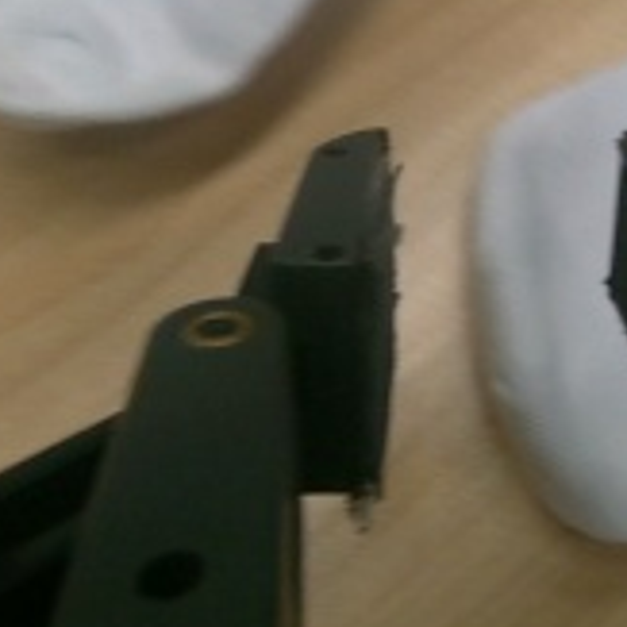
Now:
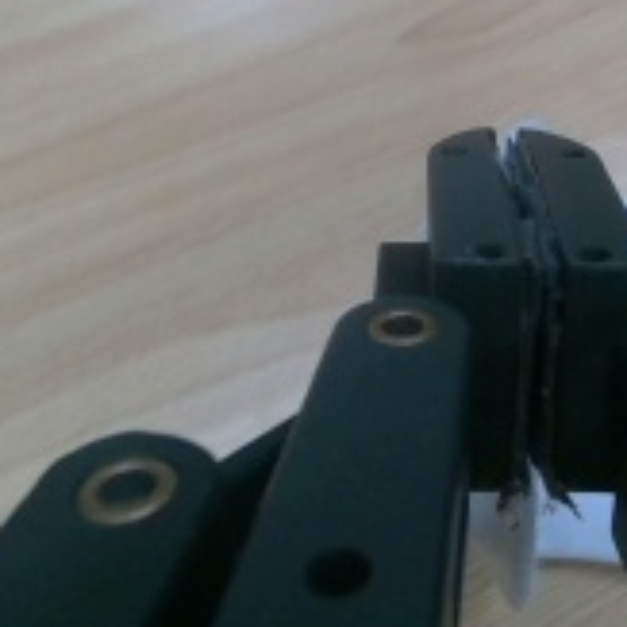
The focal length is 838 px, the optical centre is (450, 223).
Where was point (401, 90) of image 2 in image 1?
out of view
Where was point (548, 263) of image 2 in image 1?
on the gripper
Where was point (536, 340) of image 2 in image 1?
on the gripper
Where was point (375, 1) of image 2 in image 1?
out of view
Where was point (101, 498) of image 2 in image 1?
on the gripper
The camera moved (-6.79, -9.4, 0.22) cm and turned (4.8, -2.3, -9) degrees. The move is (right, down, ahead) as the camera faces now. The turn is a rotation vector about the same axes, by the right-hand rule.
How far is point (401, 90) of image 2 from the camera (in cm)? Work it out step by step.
In image 1: out of view, so can't triangulate
Estimated depth ≈ 22.7 cm
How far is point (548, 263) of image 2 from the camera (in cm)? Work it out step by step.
In image 1: it moves with the camera, so can't triangulate
Estimated depth ≈ 9.1 cm
